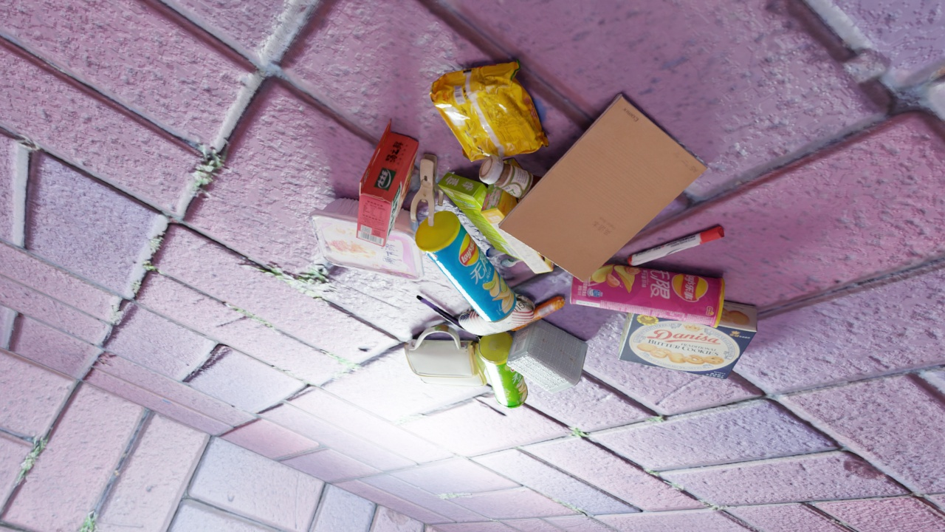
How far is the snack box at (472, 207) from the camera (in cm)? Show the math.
Opposite edges: (445, 174), (519, 256)
Actual size parallel to the image plane ≈ 15.4 cm
Size in pixels = sqrt((519 - 445)^2 + (256 - 174)^2) = 110 px
Focal length ≈ 680 px
Depth = focal length * actual size / size in pixels = 680 * 15.4 / 110 = 95.2 cm
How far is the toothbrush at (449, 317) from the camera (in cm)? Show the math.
Opposite edges: (416, 297), (481, 337)
Actual size parallel to the image plane ≈ 14.4 cm
Size in pixels = sqrt((481 - 416)^2 + (337 - 297)^2) = 76 px
Depth = focal length * actual size / size in pixels = 680 * 14.4 / 76 = 128.8 cm
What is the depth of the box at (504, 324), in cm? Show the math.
Opposite edges: (462, 328), (534, 304)
Actual size parallel to the image plane ≈ 13.4 cm
Size in pixels = sqrt((534 - 462)^2 + (328 - 304)^2) = 76 px
Depth = focal length * actual size / size in pixels = 680 * 13.4 / 76 = 119.9 cm
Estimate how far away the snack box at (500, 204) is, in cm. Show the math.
Opposite edges: (508, 160), (534, 273)
Actual size parallel to the image plane ≈ 15.4 cm
Size in pixels = sqrt((534 - 508)^2 + (273 - 160)^2) = 116 px
Depth = focal length * actual size / size in pixels = 680 * 15.4 / 116 = 90.3 cm
